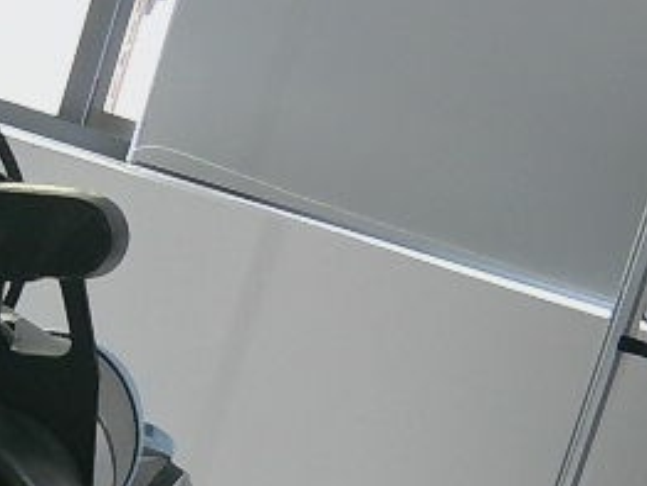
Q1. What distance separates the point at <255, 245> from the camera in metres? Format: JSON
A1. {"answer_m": 1.97}

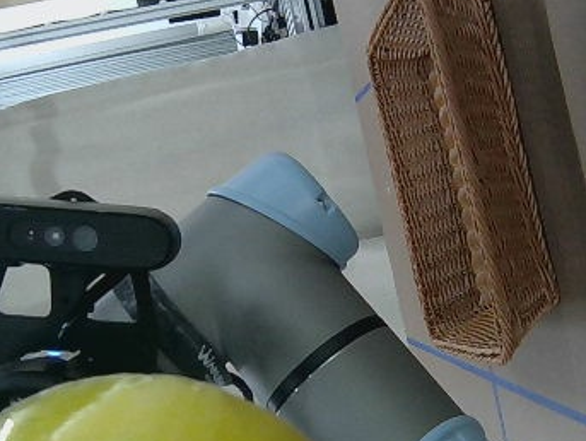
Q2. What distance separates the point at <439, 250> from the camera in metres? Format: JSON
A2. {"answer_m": 0.84}

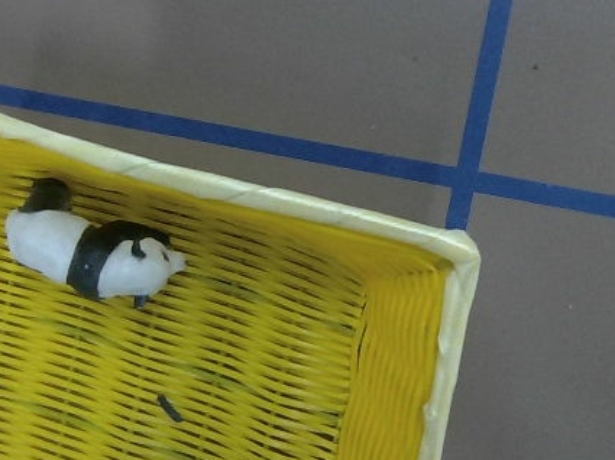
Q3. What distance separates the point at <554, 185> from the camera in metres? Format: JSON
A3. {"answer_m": 0.31}

